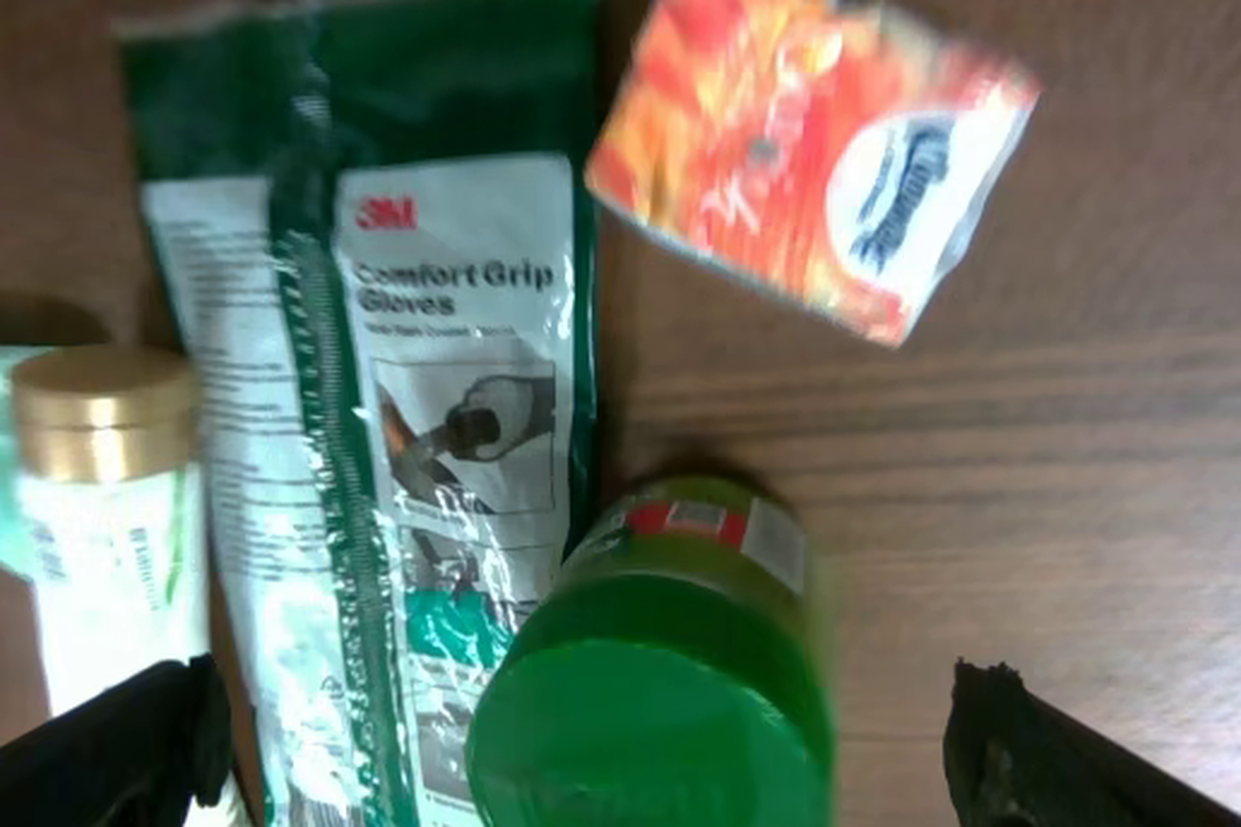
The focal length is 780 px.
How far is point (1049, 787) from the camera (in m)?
0.07
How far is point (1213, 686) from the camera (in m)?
0.18
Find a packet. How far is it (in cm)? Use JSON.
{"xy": [809, 138], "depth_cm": 15.4}
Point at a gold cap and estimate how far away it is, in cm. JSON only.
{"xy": [104, 400], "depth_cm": 20.9}
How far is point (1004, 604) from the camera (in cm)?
19.1
